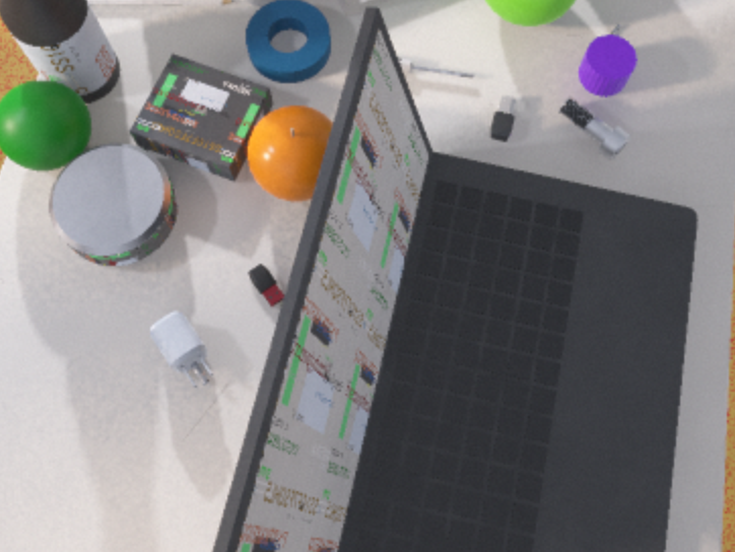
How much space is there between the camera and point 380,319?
0.606 meters

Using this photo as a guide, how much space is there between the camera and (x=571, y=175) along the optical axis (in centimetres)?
68.1

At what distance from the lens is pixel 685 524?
2.017ft

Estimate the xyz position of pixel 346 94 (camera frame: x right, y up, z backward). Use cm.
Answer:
(-1.2, 10.0, -48.6)

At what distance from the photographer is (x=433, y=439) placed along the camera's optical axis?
2.029 ft

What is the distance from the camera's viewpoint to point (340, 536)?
0.593m

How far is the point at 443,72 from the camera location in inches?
27.44

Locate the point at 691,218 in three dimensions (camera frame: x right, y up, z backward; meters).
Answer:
(0.241, 0.043, -0.659)

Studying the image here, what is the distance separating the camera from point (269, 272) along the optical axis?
65.5 centimetres

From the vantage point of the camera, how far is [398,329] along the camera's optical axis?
0.638m

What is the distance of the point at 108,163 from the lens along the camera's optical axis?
2.124ft

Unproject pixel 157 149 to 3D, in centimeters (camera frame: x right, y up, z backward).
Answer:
(-15.8, 9.6, -67.7)
